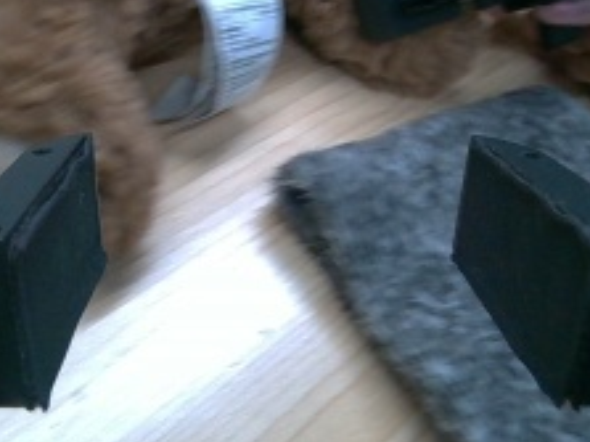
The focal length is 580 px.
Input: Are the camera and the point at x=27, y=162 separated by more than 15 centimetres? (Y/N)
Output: N.
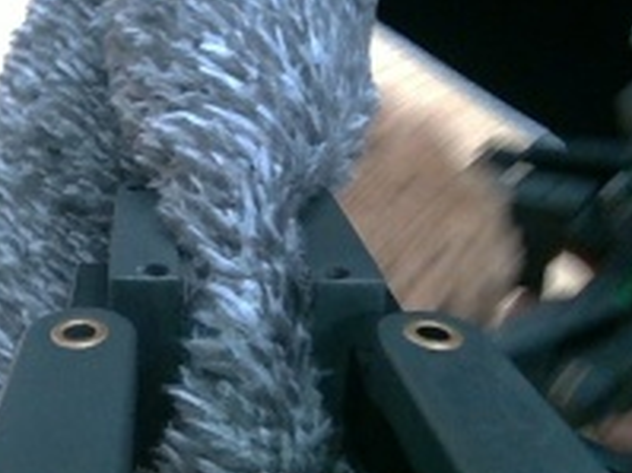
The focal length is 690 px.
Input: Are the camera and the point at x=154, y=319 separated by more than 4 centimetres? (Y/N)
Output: Y.
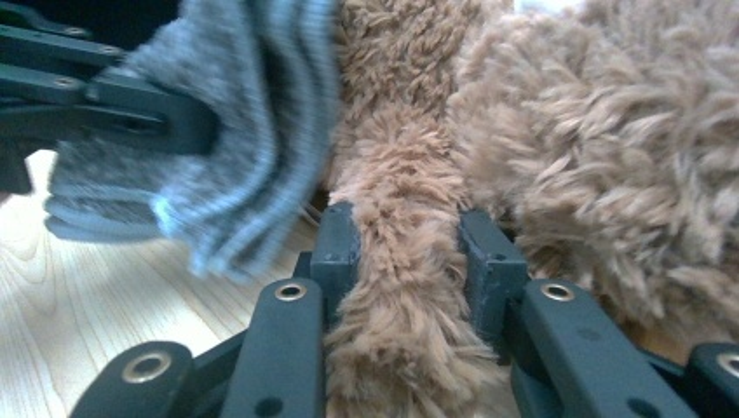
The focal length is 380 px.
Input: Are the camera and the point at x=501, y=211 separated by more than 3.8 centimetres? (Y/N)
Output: Y.
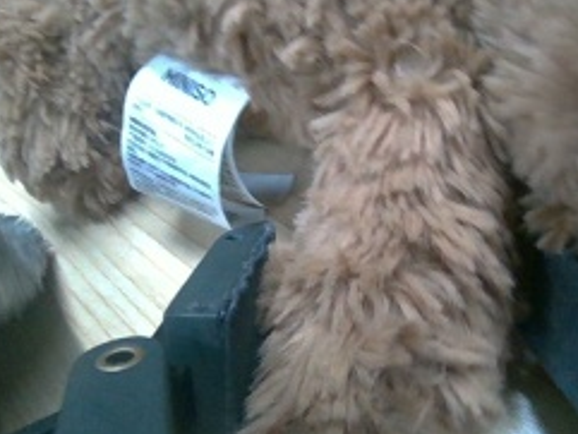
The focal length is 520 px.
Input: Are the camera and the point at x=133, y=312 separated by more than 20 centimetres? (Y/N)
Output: N.
